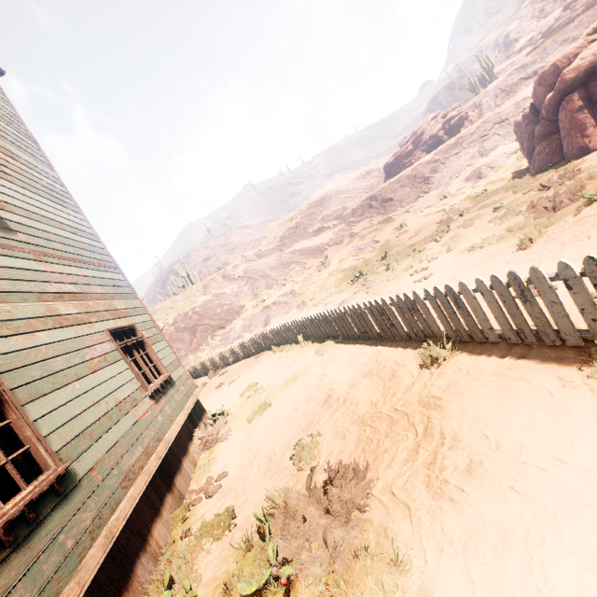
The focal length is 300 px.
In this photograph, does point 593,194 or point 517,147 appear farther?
point 517,147

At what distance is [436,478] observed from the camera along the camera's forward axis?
280 cm

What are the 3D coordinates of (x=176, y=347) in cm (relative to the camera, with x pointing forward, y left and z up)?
(2533, 1033, -416)

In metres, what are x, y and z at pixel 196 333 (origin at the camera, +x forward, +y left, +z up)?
(26.58, 9.09, -3.11)

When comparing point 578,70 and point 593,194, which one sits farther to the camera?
point 578,70

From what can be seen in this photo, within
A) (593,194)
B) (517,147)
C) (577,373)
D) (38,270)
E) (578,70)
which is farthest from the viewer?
(517,147)

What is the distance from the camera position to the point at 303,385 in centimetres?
720

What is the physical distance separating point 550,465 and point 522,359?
161 cm

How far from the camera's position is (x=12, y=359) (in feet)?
11.7

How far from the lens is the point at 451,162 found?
3581cm

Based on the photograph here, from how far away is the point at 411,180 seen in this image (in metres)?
38.8

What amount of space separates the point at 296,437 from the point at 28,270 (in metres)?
5.10

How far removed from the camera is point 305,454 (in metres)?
4.34

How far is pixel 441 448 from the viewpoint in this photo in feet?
10.1

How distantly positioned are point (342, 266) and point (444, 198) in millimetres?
13357

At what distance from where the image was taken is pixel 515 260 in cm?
678

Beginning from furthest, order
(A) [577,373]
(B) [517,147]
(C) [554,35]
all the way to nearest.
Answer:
1. (C) [554,35]
2. (B) [517,147]
3. (A) [577,373]

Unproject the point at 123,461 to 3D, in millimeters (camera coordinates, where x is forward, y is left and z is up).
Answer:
(4281, 2509, -2335)

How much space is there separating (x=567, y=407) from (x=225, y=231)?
69792mm

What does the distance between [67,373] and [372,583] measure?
4.47m

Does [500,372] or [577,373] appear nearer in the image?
[577,373]

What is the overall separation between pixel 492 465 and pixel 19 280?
6354 millimetres

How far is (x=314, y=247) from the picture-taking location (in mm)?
36250
